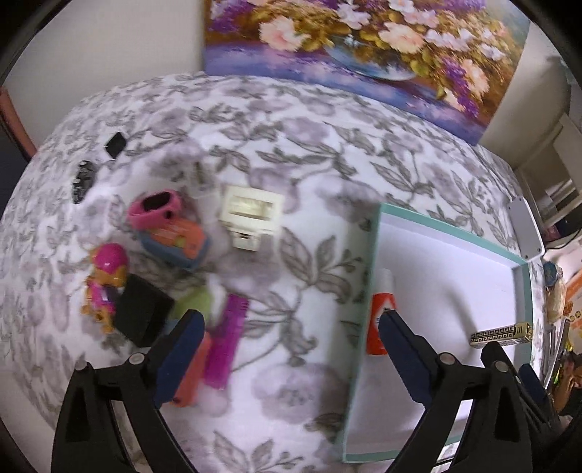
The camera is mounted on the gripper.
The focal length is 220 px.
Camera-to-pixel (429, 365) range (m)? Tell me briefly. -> About 0.064 m from the camera.
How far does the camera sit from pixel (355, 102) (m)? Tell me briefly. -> I'd estimate 0.310 m.
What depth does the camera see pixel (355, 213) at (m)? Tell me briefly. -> About 0.222 m.
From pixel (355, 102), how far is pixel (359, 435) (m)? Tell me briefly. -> That's roughly 0.454 m.
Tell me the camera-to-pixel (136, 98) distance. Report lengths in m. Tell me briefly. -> It's about 0.296 m away.
